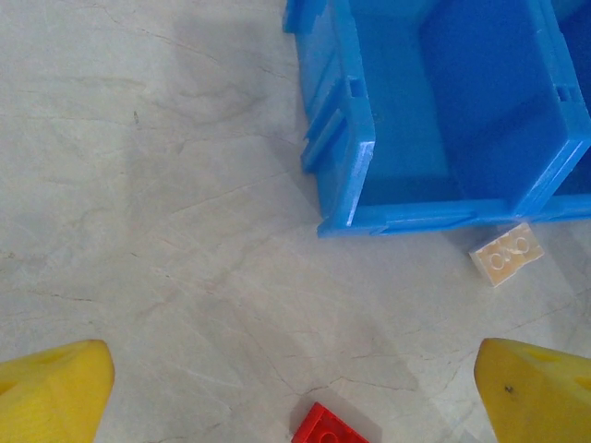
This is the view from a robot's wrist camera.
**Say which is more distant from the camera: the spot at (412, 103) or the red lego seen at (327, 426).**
the spot at (412, 103)

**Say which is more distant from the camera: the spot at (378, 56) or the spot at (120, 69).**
the spot at (378, 56)

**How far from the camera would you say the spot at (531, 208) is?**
approximately 26.6 cm

